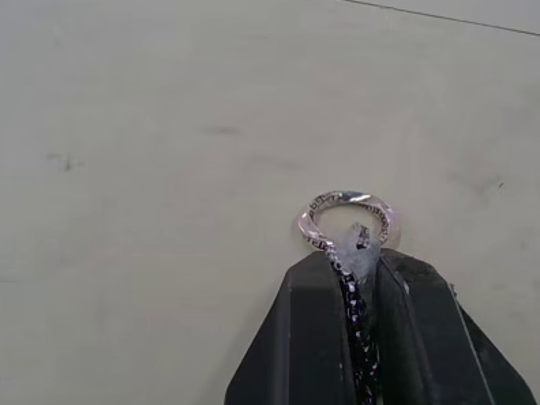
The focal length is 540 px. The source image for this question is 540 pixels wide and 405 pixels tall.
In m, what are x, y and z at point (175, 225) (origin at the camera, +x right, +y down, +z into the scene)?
(-0.020, 0.005, 0.114)

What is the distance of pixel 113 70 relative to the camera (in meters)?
0.152

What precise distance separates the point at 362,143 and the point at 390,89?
0.024 m

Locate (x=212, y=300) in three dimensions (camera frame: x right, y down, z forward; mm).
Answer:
(-11, 18, 101)

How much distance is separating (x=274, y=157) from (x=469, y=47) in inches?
2.94

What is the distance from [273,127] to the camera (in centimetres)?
13.4

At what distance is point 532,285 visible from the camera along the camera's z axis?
101 mm

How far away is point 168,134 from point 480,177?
0.244 ft

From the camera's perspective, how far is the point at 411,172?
0.400 feet

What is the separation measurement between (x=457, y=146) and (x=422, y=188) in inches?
0.71

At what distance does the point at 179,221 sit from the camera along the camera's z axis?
0.114m

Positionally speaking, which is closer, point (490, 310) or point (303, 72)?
point (490, 310)

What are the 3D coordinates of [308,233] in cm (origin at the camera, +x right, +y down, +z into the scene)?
(0.8, 0.6, 10.9)

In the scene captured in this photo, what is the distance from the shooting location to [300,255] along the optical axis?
0.107 meters

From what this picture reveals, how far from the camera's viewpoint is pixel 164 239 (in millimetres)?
111

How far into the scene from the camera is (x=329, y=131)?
13.2 cm

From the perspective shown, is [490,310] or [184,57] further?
[184,57]

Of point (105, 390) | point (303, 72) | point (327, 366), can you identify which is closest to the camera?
point (327, 366)

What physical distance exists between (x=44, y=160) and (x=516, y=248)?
0.106 meters

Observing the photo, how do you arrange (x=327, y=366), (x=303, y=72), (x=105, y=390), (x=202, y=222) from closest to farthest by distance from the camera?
(x=327, y=366) → (x=105, y=390) → (x=202, y=222) → (x=303, y=72)

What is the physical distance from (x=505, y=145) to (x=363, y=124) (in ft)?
0.114

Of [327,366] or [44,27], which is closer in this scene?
[327,366]

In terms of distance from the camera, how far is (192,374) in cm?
9.1
